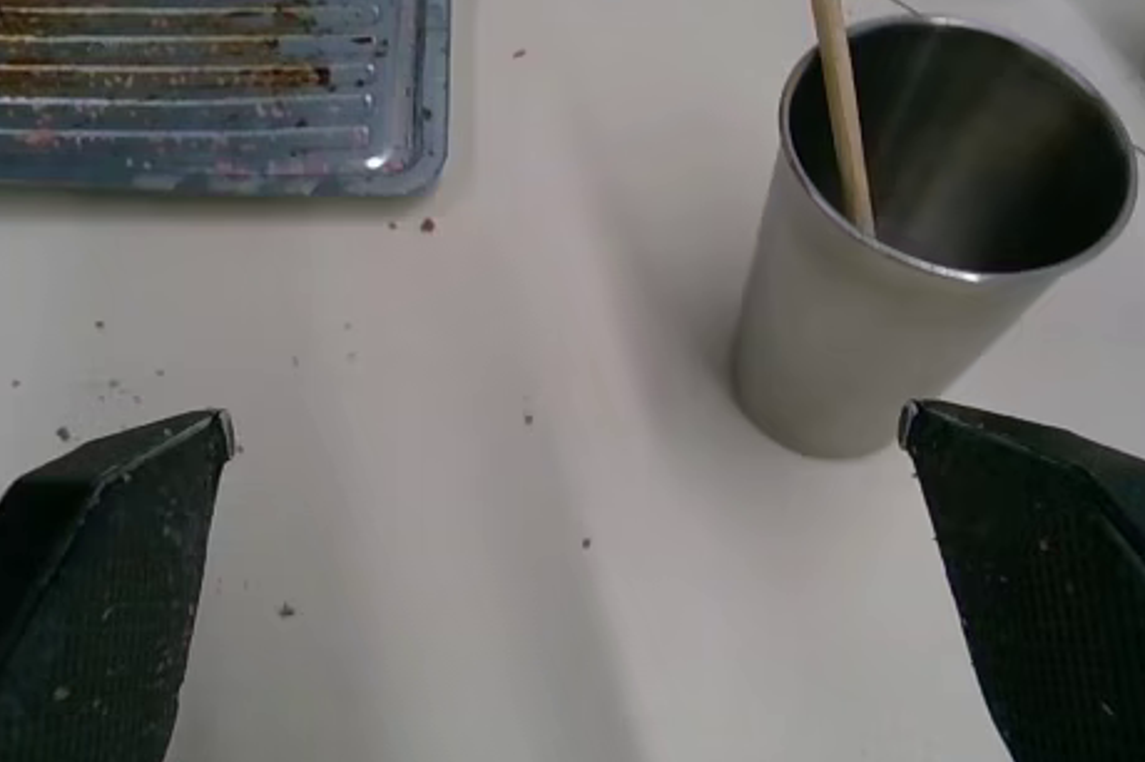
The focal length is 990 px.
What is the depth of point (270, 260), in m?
0.261
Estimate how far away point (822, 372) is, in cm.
20.7
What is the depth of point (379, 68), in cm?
29.3
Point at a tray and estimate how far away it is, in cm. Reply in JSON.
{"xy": [202, 31], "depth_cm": 30.1}
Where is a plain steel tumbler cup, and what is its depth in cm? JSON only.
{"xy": [999, 158], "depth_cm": 20.4}
